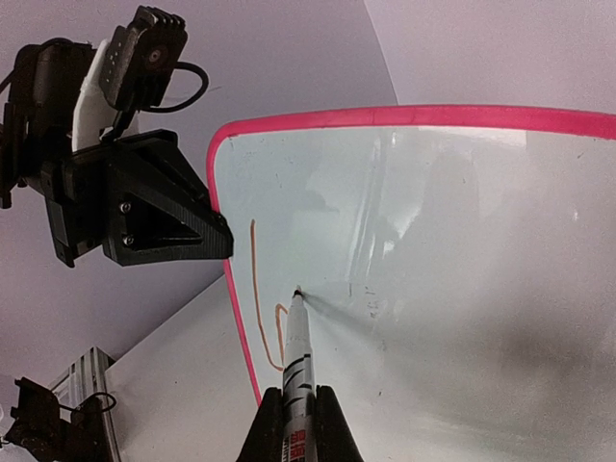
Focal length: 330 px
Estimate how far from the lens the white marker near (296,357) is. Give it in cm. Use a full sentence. The photo places the white marker near (296,357) at a depth of 10.4 centimeters.
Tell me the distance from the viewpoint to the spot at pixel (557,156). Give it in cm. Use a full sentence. From where the picture was taken, the spot at pixel (557,156) is about 6.0 centimeters away.
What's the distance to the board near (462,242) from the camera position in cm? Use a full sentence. The board near (462,242) has a depth from the camera of 8.5 centimeters.
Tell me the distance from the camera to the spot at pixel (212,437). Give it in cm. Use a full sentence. From the viewpoint of this photo, the spot at pixel (212,437) is 32.9 centimeters away.
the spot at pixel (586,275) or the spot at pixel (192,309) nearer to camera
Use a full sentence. Of the spot at pixel (586,275) and the spot at pixel (192,309), the lower depth value goes to the spot at pixel (586,275).
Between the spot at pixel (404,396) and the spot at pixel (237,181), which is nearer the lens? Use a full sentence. Of the spot at pixel (237,181) and the spot at pixel (404,396), the lower depth value goes to the spot at pixel (404,396).
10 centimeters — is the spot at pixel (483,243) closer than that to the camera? Yes
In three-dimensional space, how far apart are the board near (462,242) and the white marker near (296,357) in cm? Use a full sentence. distance from the board near (462,242) to the white marker near (296,357) is roughly 6.3 centimeters
